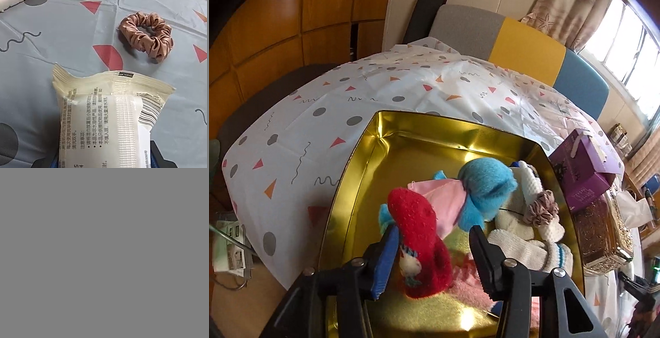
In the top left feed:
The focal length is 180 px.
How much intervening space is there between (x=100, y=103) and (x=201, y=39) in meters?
0.189

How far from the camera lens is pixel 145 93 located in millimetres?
112

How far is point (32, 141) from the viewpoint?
0.114m

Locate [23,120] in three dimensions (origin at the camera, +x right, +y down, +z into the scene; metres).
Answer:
(-0.058, 0.026, 0.121)

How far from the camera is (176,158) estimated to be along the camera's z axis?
127 millimetres

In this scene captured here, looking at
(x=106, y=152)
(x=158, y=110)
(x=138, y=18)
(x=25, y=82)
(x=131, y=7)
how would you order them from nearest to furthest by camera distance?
1. (x=106, y=152)
2. (x=158, y=110)
3. (x=25, y=82)
4. (x=138, y=18)
5. (x=131, y=7)

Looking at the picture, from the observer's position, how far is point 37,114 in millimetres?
126

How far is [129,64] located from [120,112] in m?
0.077

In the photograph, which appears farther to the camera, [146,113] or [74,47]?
[74,47]

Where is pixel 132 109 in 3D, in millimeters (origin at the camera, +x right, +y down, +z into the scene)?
(16, 14, 101)

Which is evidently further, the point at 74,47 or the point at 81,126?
the point at 74,47

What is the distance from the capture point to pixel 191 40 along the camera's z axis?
0.683 ft

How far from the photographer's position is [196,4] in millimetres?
267

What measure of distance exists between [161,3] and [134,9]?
5.6cm

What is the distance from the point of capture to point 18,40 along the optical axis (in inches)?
6.26

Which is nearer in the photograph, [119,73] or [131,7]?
[119,73]

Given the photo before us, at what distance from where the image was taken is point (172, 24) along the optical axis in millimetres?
216

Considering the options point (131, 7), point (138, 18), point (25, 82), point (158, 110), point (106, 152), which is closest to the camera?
point (106, 152)

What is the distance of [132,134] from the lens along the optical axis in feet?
0.304

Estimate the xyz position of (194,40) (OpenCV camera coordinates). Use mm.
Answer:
(116, -58, 210)

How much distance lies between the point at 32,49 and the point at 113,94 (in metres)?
0.096

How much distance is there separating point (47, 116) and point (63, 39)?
3.10 inches
